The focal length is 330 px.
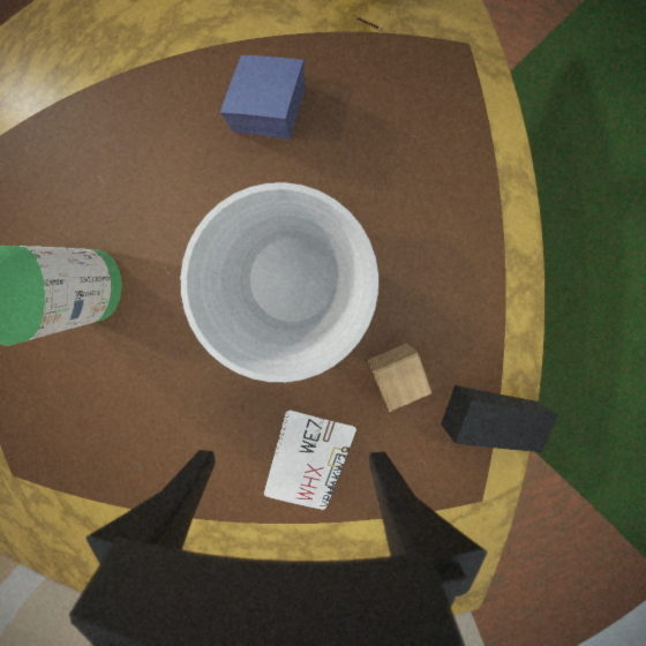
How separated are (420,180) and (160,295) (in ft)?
0.674

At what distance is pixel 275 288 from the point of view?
0.706ft

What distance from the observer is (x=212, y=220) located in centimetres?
13.7

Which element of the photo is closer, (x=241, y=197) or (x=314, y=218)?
(x=241, y=197)

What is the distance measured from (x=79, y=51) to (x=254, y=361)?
14.52 inches

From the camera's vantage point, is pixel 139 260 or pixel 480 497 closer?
pixel 139 260

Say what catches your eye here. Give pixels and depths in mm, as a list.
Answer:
- cup (279, 282): 215 mm
- card (308, 459): 239 mm
- block (400, 376): 198 mm
- bottle (54, 290): 143 mm
- bolt (369, 23): 183 mm

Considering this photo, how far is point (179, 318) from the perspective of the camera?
0.729ft

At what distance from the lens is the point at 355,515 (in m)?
0.249

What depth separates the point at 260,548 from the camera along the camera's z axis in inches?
10.11

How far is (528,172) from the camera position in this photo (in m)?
0.205

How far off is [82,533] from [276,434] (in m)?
0.316

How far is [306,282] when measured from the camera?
0.215 m

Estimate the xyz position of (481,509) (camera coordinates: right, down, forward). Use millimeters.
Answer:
(153, 179, 251)

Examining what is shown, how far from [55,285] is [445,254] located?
0.255 metres

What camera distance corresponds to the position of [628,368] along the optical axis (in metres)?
0.363

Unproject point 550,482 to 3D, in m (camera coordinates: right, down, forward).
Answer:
(1.054, 0.739, 1.118)

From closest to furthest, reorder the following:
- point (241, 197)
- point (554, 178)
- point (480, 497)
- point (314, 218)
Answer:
1. point (241, 197)
2. point (314, 218)
3. point (480, 497)
4. point (554, 178)
